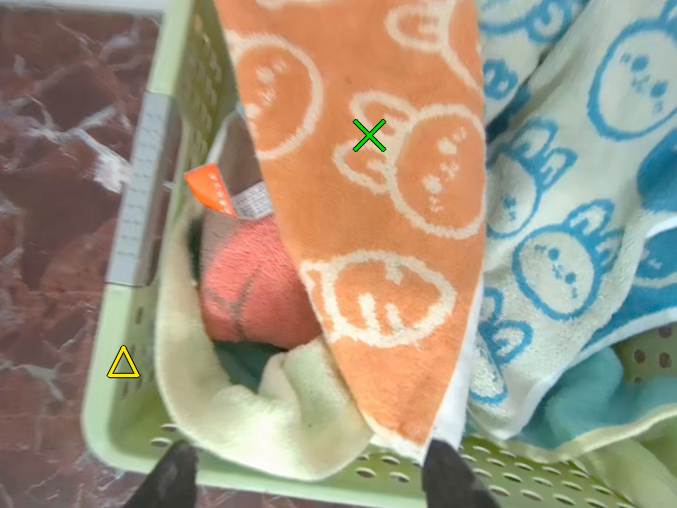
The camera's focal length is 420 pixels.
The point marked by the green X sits 115 mm from the gripper's fingertips.
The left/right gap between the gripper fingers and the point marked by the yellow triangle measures 73 mm to the left.
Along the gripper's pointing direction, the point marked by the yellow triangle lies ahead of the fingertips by 70 mm.
